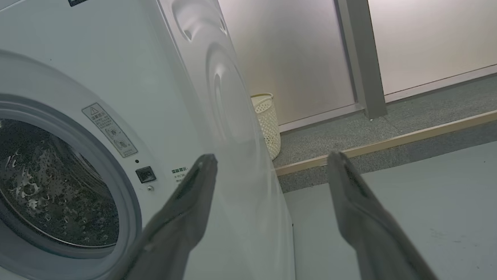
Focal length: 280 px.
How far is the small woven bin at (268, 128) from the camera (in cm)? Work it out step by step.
Actual size: about 26.7 cm
Edges: (261, 94), (274, 158)
Size in the image = sqrt((274 - 261)^2 + (158 - 94)^2) = 65 px
Depth = focal length * actual size / size in the image = 280 * 26.7 / 65 = 115.0 cm
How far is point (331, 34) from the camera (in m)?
1.32
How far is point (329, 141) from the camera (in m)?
1.19
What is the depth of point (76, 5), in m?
0.31
